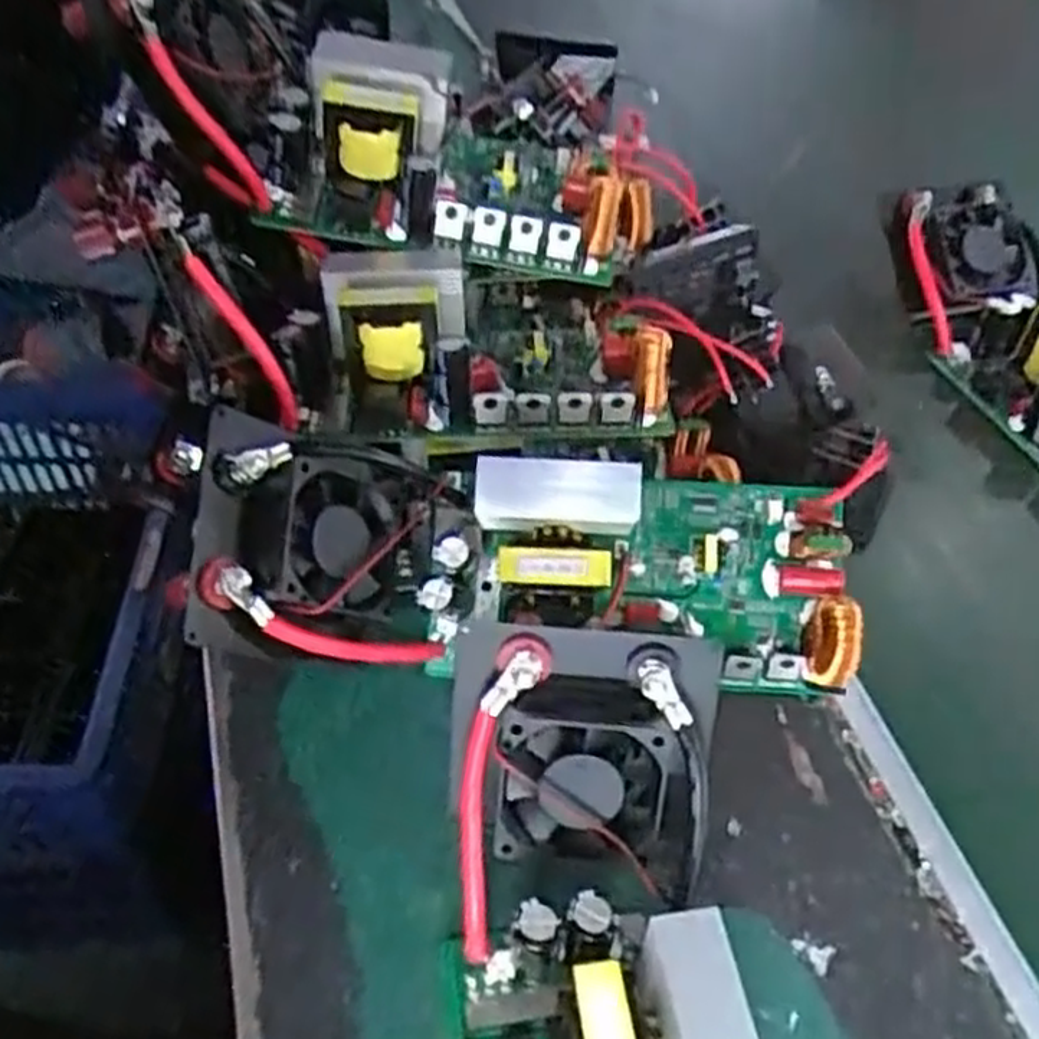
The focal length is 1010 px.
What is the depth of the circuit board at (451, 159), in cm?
54.7
